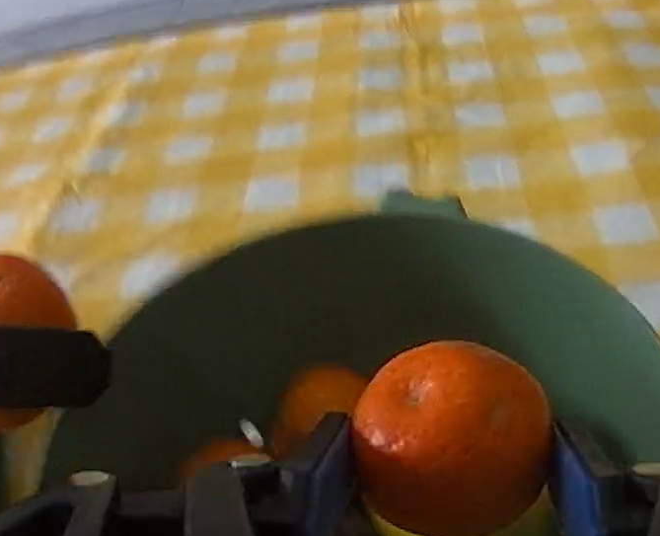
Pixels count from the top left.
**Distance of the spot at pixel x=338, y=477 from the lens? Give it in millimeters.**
Roughly 118 millimetres.

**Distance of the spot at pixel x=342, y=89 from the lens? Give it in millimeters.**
Roughly 486 millimetres.

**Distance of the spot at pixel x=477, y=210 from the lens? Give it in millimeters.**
Roughly 377 millimetres.

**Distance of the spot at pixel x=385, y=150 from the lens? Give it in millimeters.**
Roughly 429 millimetres.

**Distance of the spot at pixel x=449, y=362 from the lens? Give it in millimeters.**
Roughly 127 millimetres.

